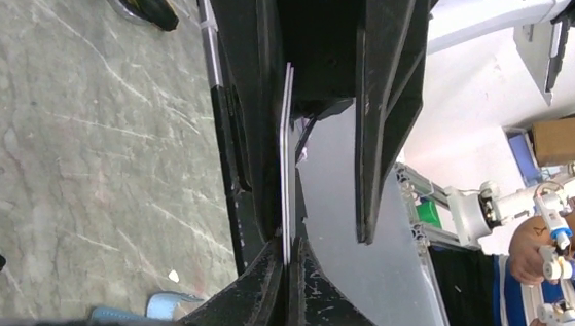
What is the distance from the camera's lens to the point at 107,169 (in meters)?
0.33

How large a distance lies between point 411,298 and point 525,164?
186.6 cm

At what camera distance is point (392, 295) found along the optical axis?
0.66m

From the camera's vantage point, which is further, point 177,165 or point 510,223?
point 510,223

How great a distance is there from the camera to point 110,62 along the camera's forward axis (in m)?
0.38

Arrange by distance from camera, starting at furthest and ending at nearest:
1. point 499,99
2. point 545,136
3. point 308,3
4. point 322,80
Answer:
1. point 545,136
2. point 499,99
3. point 322,80
4. point 308,3

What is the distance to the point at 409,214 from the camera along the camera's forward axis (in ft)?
2.84

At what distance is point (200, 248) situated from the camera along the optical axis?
14.73 inches

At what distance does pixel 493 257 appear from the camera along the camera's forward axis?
1.13m

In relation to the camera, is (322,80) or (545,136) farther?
(545,136)

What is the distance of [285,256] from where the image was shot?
0.401 ft

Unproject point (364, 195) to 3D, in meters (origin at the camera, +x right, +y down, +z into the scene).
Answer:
(0.023, 0.010, 0.132)

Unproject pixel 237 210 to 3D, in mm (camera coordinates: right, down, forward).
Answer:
(-48, 47, 433)

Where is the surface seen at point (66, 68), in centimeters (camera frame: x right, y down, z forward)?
(-16.1, -6.8, 33.6)

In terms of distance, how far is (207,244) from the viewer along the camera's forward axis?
15.08 inches

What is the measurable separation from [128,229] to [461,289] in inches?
35.91

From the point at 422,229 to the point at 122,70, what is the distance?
652 mm

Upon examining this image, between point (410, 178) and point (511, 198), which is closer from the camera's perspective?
point (410, 178)

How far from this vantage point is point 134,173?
0.35 meters

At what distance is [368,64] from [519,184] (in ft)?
7.92

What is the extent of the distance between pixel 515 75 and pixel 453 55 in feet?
1.40

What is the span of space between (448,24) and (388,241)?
1.340 ft

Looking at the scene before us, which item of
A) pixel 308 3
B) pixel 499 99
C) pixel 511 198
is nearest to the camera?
pixel 308 3
